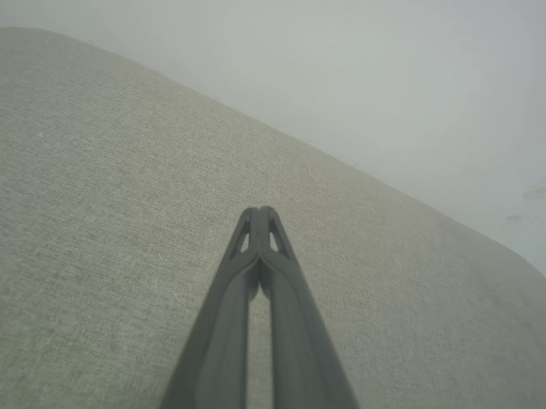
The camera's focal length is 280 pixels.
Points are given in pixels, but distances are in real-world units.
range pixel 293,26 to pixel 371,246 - 0.44 m
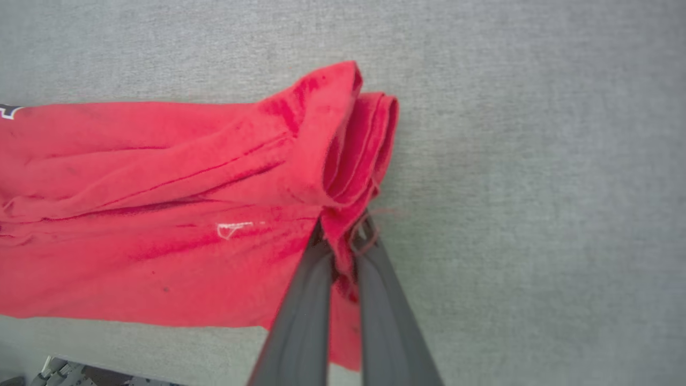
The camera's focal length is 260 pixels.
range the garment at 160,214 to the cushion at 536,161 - 0.20 m
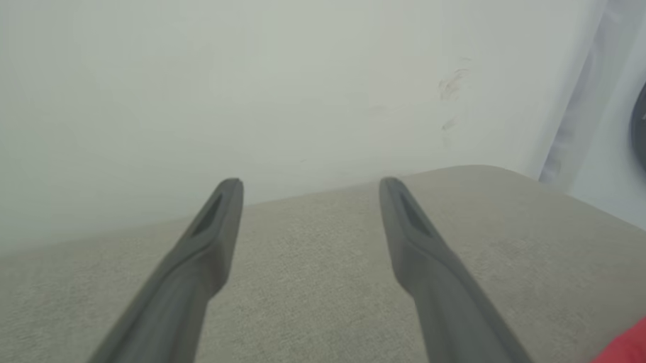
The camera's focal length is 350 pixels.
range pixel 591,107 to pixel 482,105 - 0.33 m
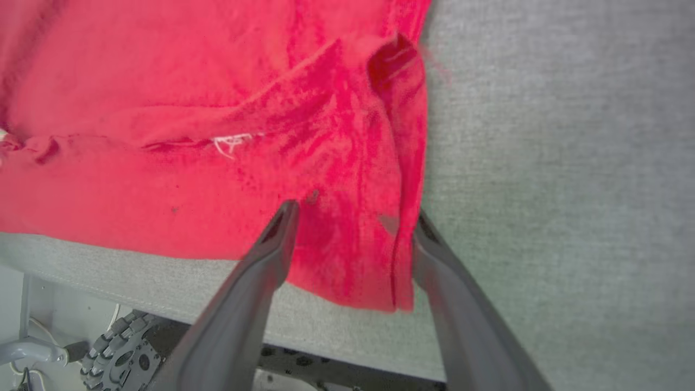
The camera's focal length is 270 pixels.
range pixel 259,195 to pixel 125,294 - 0.14 m
